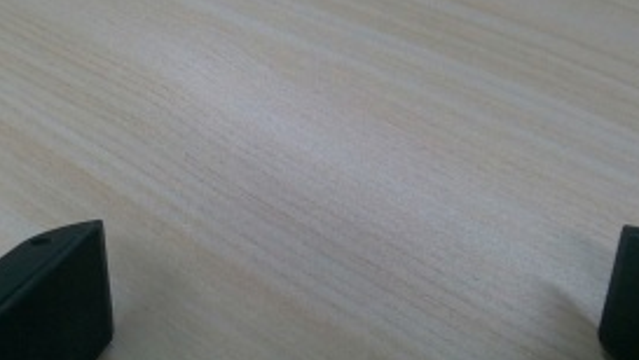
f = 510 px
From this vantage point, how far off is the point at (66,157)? 11.2 centimetres or so.
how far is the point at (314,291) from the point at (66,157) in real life 6.3 centimetres or so.
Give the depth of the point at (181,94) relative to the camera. Estimated at 12.1 centimetres.
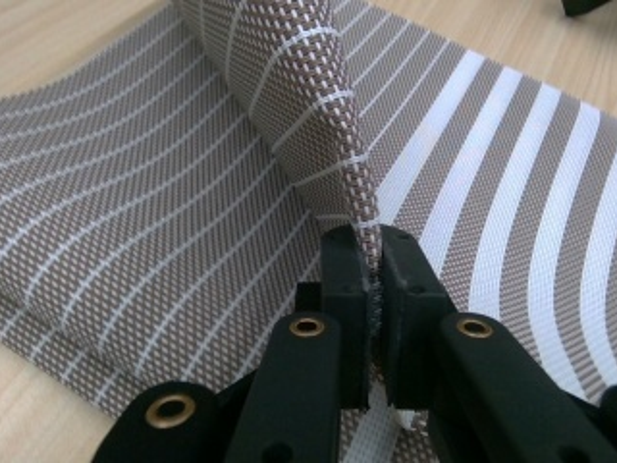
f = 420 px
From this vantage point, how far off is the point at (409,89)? 21.6 centimetres or so.
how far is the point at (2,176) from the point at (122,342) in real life 7.1 centimetres or so.
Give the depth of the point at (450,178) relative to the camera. Estimated at 19.0 centimetres.
